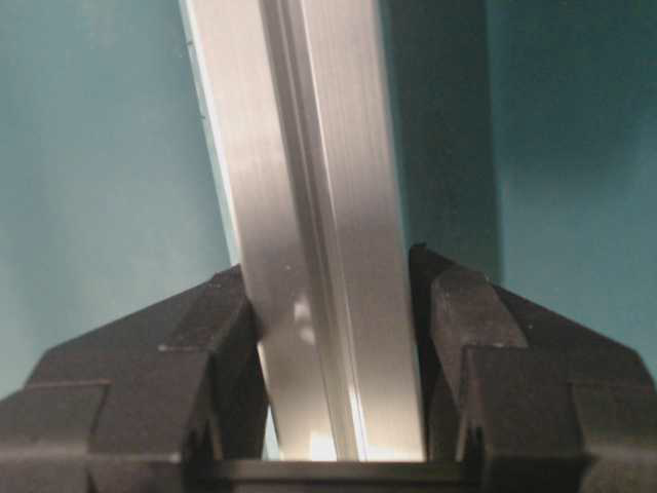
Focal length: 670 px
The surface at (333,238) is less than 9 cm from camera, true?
no
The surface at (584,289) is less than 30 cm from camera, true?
yes
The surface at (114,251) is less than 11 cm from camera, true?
no
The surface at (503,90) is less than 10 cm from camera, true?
no
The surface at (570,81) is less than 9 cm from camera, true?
no
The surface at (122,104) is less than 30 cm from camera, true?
yes
